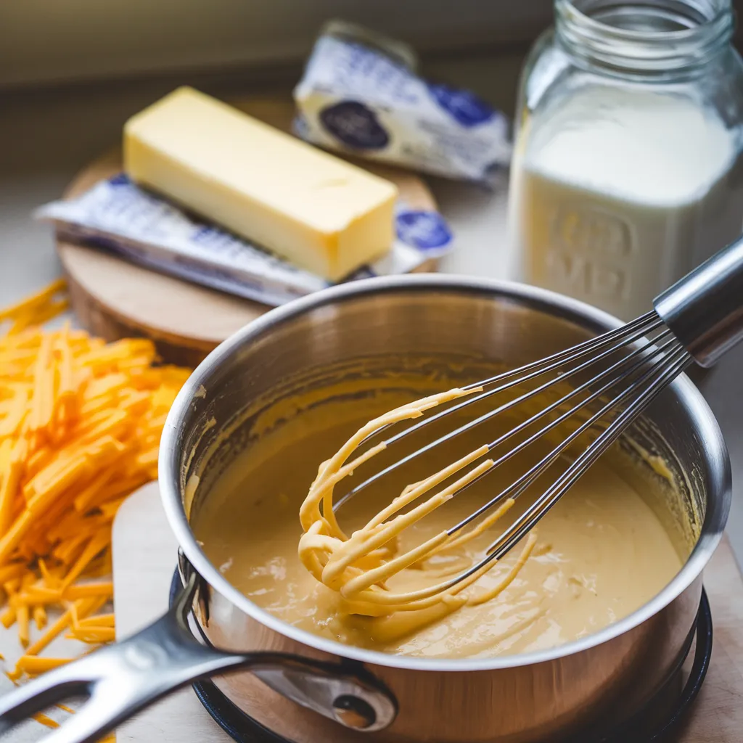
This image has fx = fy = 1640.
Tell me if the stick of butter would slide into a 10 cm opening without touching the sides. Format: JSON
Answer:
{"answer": true}
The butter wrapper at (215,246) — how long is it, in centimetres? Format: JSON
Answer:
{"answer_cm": 15.6}
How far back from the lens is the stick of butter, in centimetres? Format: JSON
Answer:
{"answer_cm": 61.7}
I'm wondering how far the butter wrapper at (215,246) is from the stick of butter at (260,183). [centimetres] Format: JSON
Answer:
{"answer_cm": 2.9}
